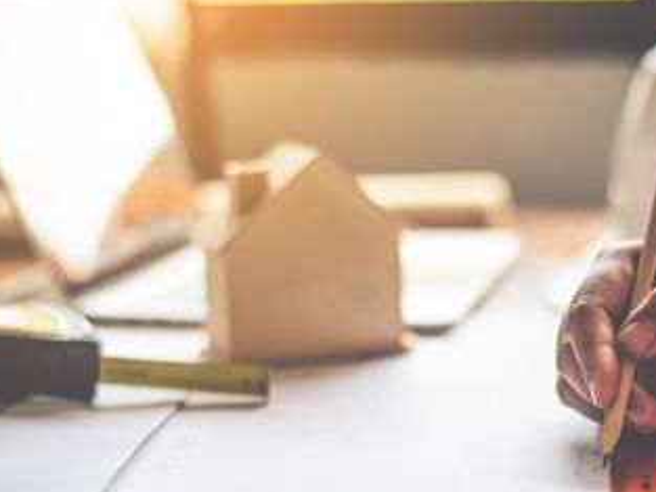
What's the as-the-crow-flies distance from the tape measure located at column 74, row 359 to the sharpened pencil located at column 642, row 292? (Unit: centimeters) Estimated: 25.5 cm.
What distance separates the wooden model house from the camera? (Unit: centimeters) 103.7 cm.
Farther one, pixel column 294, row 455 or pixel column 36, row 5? Pixel column 36, row 5 is the more distant one.
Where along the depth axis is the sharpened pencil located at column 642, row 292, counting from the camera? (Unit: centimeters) 91.6 cm from the camera.
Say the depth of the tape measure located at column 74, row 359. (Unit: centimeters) 96.8 cm.
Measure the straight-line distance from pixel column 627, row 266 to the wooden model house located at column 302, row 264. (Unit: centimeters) Close to 17.6 cm.
